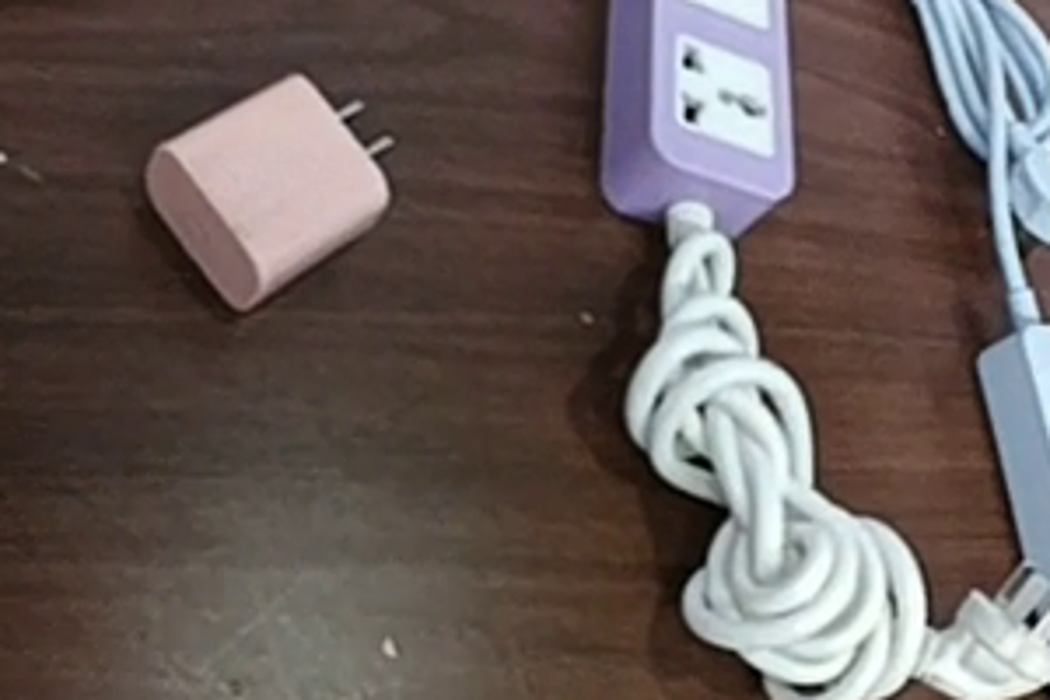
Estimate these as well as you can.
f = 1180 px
bigger irl out of the purple strip at (698, 22) and the pink plug at (264, 190): the purple strip
With respect to the blue strip at (1030, 407), the purple strip at (698, 22) is positioned to the left in the frame.
Left/right direction to push the purple strip at (698, 22) to the pink plug at (264, 190): left.
the pink plug at (264, 190) is the destination; in depth from the camera, the blue strip at (1030, 407) goes closer
The pink plug at (264, 190) is the target; the vertical direction the blue strip at (1030, 407) needs to travel in the image is up.
